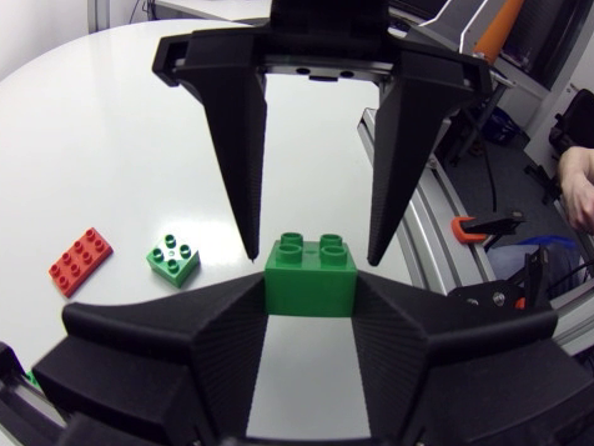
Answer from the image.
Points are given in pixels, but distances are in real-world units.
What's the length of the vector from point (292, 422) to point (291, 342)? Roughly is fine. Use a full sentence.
Taking depth into account, point (292, 422) and point (291, 342) are 6 centimeters apart.
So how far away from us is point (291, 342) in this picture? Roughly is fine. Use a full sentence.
From where the picture was taken, point (291, 342) is about 20 centimeters away.
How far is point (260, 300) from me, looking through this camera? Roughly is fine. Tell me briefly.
The depth of point (260, 300) is 9 centimeters.
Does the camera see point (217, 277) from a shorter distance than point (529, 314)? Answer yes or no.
No.
